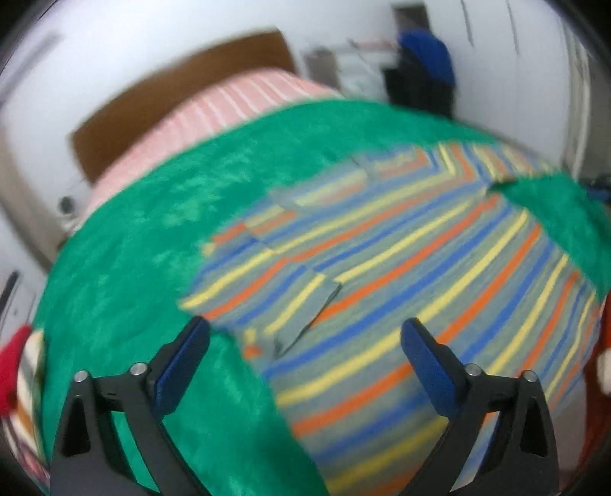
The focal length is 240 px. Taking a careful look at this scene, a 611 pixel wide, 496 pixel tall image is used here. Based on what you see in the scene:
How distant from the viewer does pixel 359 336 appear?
0.181 metres

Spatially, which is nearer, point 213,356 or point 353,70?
point 213,356

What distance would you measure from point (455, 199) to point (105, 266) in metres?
0.657

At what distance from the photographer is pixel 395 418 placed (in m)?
0.130

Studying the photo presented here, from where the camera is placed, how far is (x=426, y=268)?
8.07 inches

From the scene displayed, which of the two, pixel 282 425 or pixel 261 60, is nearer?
pixel 282 425

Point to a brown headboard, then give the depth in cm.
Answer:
[172, 88], 118.0 cm

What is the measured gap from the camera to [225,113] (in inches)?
44.47

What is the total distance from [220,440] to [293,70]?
2047 millimetres

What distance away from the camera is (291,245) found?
28.0 cm

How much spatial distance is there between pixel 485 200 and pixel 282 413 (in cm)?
34.0

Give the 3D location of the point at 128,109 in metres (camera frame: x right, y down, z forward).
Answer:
(-1.255, -1.013, 1.107)

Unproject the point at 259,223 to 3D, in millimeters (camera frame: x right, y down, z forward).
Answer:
(-63, -40, 333)

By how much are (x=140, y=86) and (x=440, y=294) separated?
1.974 metres

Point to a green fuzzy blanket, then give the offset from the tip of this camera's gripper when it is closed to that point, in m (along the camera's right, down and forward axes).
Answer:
(153,248), offset (-0.274, -0.039, 0.238)

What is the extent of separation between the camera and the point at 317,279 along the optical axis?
22.7 cm

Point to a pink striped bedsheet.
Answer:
[229,103]

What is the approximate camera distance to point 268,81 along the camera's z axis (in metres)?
1.225

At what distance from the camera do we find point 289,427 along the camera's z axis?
144 millimetres
